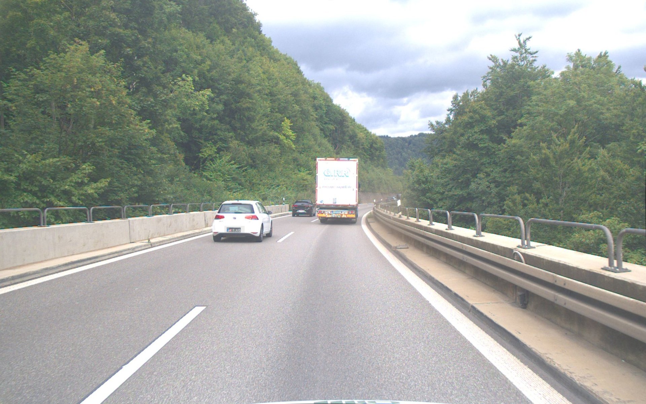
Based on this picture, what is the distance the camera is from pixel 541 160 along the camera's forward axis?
83.0 feet

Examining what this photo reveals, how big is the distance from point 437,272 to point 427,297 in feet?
7.03

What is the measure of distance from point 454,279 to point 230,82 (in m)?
59.6

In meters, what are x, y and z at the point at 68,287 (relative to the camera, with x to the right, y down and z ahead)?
(-4.41, 1.44, 9.22)

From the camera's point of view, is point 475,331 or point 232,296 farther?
point 232,296

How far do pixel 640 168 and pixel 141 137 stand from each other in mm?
19156

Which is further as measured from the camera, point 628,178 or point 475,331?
point 628,178

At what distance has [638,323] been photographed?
4442 millimetres

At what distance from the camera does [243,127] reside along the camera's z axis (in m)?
71.0

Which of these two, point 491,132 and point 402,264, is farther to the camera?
point 491,132

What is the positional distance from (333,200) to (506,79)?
1265 inches

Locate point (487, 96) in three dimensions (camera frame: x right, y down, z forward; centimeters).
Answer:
(1633, -1001, 5559)

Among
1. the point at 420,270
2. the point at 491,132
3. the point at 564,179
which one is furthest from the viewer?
the point at 491,132

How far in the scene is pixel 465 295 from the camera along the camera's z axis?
8145 mm

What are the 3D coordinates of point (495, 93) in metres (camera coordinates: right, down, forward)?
(17.12, -10.26, 55.62)

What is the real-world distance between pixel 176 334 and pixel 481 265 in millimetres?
4997

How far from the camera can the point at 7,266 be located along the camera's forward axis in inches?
409

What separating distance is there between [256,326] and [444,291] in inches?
152

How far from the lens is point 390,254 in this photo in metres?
15.4

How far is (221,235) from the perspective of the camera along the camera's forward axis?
17.8 m

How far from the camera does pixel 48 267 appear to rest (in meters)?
10.8

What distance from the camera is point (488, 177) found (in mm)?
51870

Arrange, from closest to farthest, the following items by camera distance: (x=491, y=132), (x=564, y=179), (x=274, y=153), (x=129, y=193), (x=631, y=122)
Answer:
(x=129, y=193) → (x=564, y=179) → (x=631, y=122) → (x=491, y=132) → (x=274, y=153)
